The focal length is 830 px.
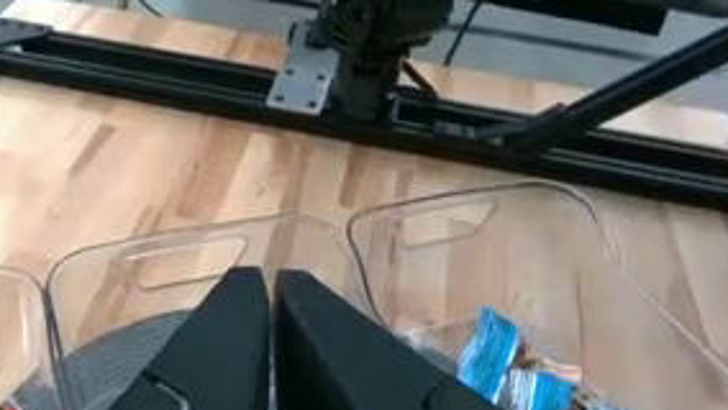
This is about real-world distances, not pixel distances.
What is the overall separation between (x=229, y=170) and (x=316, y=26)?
0.714 feet

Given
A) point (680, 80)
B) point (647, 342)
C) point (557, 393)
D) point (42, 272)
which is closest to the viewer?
point (557, 393)

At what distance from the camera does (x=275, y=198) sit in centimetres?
67.1

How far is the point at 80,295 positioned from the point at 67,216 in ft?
0.284

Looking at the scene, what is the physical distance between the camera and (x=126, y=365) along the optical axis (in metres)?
0.505

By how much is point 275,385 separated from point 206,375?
0.80 inches

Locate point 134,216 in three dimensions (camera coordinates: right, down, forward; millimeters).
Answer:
(-177, 9, 622)

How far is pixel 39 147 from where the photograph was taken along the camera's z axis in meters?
0.668

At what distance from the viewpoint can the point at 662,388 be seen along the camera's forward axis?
0.585 metres

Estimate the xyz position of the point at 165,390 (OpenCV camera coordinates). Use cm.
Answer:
(-1.7, 1.6, 7.1)

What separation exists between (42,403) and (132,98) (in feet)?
1.174

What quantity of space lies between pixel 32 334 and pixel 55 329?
1.5 centimetres

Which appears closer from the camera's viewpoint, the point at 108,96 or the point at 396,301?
the point at 396,301

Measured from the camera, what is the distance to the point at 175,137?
716 millimetres

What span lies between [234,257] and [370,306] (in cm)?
10.3

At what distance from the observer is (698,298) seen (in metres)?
0.664

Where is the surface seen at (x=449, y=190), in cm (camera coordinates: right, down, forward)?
(6.7, -1.3, 72.0)

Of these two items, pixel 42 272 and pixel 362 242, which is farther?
pixel 362 242

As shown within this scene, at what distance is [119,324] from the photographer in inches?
21.03

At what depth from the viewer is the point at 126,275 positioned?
0.570 metres

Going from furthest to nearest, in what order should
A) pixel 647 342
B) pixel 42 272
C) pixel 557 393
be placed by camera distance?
pixel 647 342, pixel 42 272, pixel 557 393

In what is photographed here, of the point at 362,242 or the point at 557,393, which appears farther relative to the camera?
the point at 362,242

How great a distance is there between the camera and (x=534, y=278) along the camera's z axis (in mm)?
648
